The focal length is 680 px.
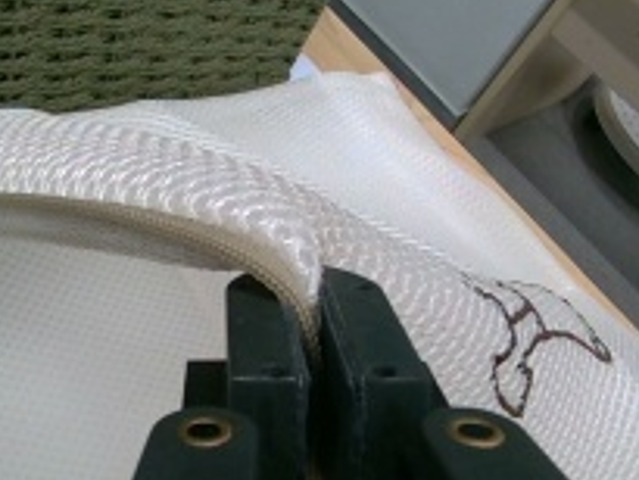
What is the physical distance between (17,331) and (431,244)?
231 millimetres

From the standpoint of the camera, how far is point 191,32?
0.321 m

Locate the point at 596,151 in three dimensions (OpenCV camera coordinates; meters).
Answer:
(0.698, -0.223, 1.836)

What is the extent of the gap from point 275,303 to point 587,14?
4.589 feet

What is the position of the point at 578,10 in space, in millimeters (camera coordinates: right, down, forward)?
(472, -422, 1343)

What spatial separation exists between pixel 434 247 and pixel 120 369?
0.200 meters

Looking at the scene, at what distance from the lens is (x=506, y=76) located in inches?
57.33

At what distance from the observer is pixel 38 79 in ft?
0.906

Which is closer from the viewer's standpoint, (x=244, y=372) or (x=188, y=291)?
(x=244, y=372)

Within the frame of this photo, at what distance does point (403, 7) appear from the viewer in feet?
4.969

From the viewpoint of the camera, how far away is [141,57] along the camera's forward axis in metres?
0.311

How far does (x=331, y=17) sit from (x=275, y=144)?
0.664 ft

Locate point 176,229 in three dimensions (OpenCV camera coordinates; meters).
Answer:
(-0.025, -0.002, 0.114)

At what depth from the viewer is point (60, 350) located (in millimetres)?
237

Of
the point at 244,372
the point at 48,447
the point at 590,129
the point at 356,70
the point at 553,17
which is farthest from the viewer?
the point at 590,129

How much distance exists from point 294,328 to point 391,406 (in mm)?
20

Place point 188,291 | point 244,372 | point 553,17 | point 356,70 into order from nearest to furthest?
point 244,372, point 188,291, point 356,70, point 553,17

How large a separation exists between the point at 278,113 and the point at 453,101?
3.975 ft

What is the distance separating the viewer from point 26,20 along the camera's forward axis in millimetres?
250

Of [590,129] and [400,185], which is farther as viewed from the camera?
[590,129]

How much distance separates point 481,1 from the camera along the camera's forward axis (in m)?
1.418

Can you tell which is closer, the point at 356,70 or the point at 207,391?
the point at 207,391

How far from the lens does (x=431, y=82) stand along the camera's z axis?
1.538 meters
